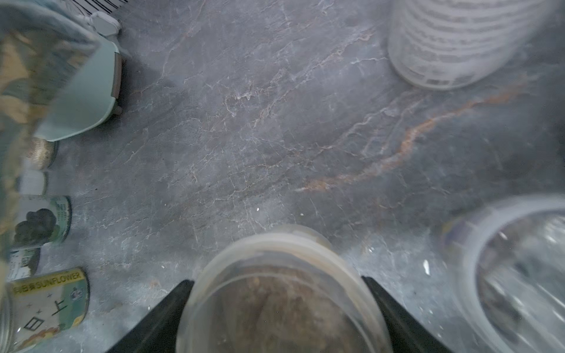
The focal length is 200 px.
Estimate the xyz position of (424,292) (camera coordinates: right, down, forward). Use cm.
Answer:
(10.6, 7.8, 14.1)

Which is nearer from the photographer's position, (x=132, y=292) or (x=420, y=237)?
(x=420, y=237)

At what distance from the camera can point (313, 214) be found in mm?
178

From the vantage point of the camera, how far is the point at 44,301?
26.1 cm

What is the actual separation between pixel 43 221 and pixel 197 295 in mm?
419

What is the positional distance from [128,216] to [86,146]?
0.180 metres

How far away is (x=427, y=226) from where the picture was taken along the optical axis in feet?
0.473

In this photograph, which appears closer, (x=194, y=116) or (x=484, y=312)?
(x=484, y=312)

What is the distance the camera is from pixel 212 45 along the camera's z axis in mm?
254

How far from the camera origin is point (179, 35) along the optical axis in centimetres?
28.3

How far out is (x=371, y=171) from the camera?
0.163 metres

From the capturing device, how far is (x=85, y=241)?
322 millimetres

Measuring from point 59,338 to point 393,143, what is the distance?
0.549 meters

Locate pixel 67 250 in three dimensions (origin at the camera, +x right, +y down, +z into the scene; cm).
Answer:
(-36.2, 12.1, 34.2)

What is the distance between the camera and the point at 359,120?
172mm

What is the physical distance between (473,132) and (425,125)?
1.12 inches

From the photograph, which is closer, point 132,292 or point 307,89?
point 307,89
